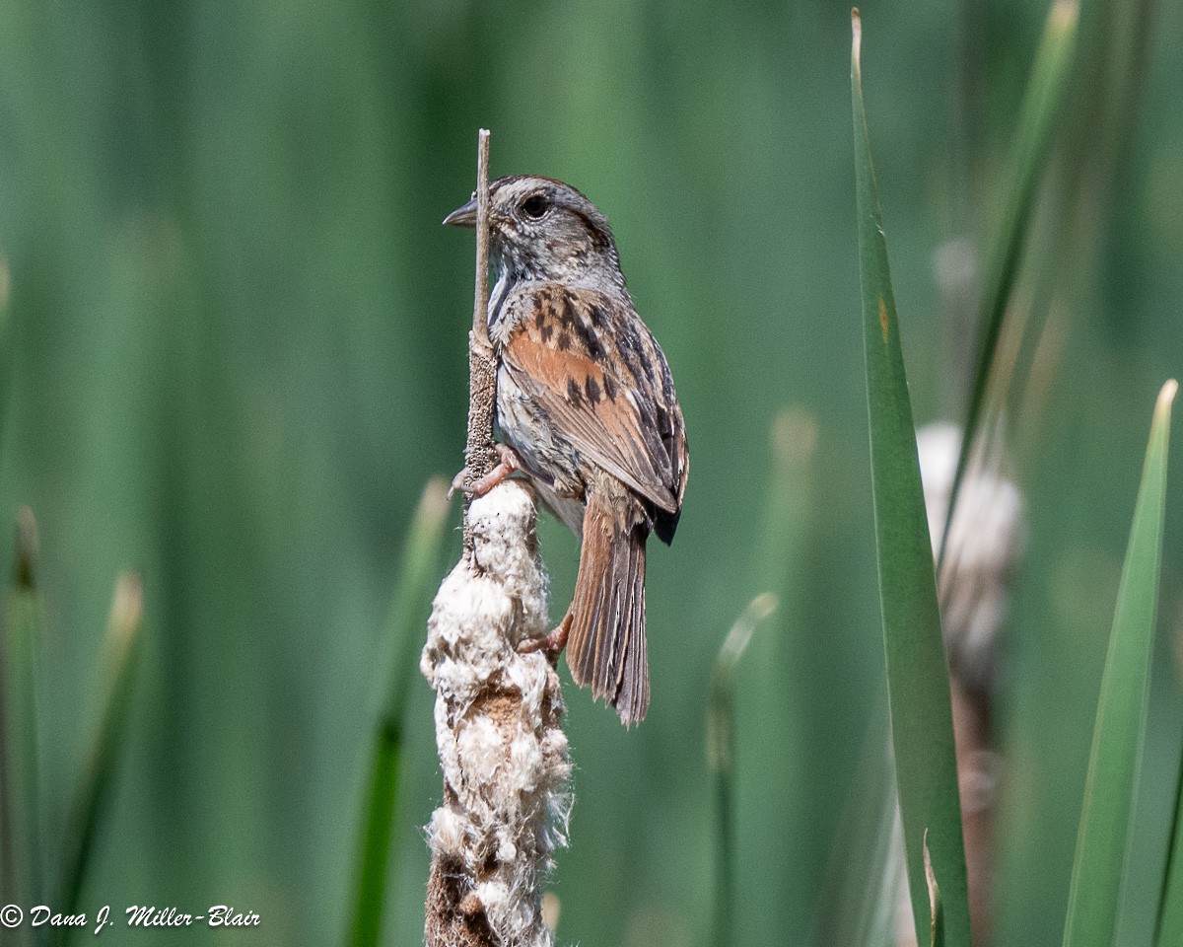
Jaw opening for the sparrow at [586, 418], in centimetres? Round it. 4 centimetres, roughly.
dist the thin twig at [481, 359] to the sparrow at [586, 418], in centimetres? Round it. It's about 9 centimetres.
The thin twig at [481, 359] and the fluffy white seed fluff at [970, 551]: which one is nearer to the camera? The thin twig is in front.
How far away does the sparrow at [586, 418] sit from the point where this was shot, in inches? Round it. Close to 18 inches.
